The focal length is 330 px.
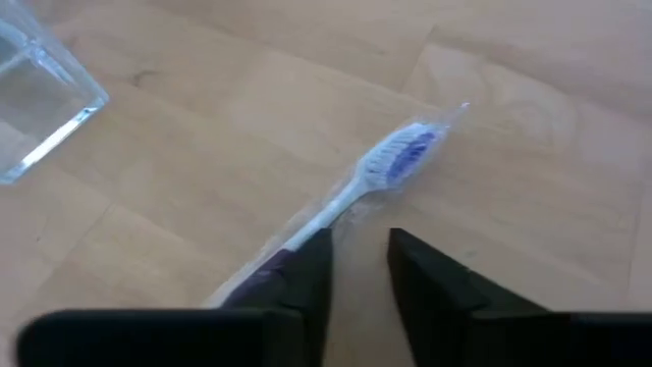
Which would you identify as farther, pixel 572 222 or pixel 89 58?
pixel 89 58

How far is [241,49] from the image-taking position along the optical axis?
0.135m

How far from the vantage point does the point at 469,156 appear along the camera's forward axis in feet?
0.361

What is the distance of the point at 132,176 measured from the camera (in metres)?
0.115

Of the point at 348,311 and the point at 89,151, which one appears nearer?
the point at 348,311

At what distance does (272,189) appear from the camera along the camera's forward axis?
109mm

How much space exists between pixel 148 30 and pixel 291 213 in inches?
4.25

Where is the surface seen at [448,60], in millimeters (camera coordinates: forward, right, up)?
(126, 46, 48)

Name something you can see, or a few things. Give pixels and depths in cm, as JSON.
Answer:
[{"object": "wrapped blue-bristled toothbrush", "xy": [401, 158], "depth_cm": 10.4}]

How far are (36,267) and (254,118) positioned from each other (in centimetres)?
8.8

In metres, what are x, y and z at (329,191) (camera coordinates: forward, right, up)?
(0.107, 0.001, -0.002)

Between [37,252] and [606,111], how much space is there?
205mm

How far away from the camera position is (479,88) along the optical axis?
12.0 centimetres

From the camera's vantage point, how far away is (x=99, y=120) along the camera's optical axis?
12.6 centimetres

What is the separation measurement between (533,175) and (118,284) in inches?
5.33

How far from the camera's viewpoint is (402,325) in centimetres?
9.5

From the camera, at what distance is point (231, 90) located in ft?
0.416
